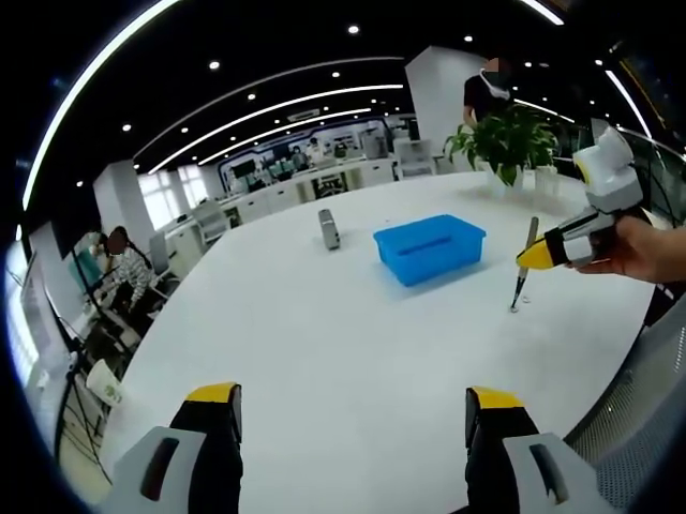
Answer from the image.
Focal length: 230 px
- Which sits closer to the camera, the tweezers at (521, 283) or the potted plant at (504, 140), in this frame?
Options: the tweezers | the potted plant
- the tweezers
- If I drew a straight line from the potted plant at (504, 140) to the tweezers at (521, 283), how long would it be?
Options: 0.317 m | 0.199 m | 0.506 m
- 0.506 m
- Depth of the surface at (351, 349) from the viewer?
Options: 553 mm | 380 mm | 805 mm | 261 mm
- 261 mm
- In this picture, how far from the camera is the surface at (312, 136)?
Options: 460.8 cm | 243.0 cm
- 460.8 cm
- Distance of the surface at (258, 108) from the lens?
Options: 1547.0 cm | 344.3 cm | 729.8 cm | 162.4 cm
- 344.3 cm
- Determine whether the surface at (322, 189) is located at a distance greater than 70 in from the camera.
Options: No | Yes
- Yes
